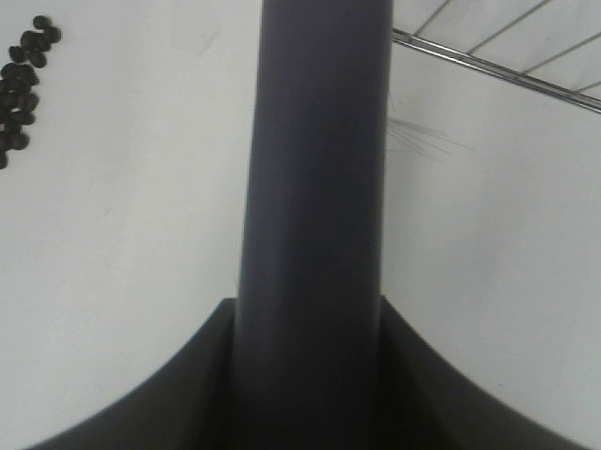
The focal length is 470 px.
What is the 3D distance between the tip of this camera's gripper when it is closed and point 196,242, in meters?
0.171

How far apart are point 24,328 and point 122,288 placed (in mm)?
55

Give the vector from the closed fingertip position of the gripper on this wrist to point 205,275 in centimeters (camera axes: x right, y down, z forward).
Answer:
(-5.7, 0.9, 16.0)

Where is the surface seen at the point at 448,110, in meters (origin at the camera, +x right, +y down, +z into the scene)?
(0.095, -0.063, 0.302)

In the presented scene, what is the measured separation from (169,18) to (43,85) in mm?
80

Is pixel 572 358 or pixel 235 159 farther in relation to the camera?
pixel 572 358

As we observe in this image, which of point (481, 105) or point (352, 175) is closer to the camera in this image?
point (352, 175)

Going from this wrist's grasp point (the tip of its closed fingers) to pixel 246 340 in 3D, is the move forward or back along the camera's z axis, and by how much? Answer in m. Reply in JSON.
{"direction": "back", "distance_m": 0.025}

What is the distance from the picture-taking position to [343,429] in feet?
0.300

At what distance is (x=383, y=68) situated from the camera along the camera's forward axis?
10.3cm

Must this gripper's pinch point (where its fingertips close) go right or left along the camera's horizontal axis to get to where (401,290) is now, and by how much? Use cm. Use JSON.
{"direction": "right", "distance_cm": 6.4}

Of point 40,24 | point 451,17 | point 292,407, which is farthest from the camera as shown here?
point 451,17

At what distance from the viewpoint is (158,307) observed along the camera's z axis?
0.905ft

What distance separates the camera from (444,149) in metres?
0.302

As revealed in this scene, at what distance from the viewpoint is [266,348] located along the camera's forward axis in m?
0.093

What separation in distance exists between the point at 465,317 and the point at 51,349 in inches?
9.85

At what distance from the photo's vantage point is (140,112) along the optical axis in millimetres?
274

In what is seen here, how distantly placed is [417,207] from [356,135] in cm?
21.3

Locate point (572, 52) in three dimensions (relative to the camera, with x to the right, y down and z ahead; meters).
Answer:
(0.181, -0.104, 0.315)

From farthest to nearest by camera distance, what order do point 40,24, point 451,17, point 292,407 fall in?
1. point 451,17
2. point 40,24
3. point 292,407

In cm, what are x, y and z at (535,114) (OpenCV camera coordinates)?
(15.5, -6.2, 31.3)

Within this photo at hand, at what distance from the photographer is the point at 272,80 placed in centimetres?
10.0

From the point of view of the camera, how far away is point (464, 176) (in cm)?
30.5

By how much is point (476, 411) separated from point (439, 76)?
0.264m

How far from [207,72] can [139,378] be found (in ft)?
0.602

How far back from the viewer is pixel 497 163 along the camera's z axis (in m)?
0.309

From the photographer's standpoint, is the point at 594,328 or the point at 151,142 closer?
the point at 151,142
